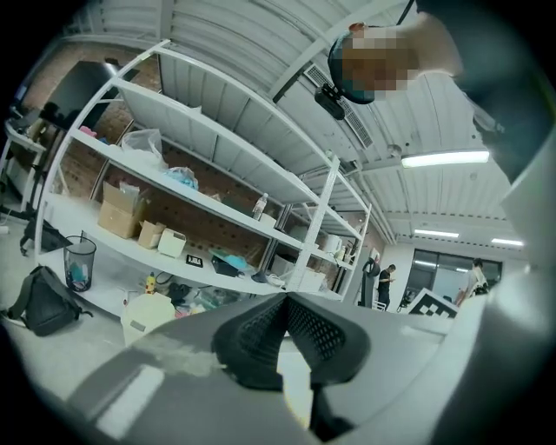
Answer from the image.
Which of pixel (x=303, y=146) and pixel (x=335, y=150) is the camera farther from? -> pixel (x=335, y=150)
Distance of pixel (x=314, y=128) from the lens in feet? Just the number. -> 4.9
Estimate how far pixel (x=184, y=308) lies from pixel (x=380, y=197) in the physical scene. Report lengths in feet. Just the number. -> 12.5
